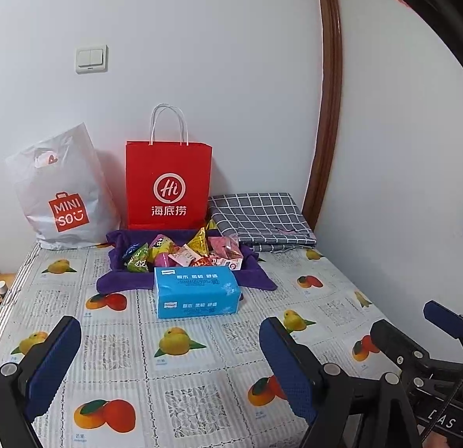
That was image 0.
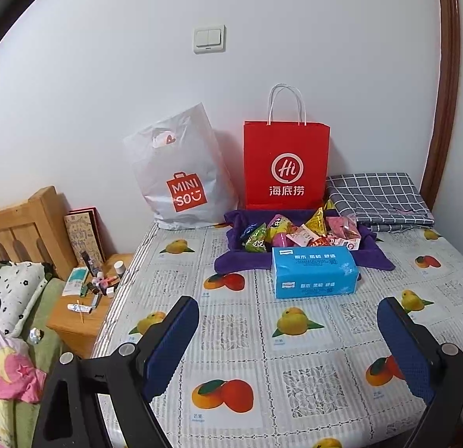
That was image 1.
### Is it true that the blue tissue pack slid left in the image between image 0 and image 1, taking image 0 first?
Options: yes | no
no

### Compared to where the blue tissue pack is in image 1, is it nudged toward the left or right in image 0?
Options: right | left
left

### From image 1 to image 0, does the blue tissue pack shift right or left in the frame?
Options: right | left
left

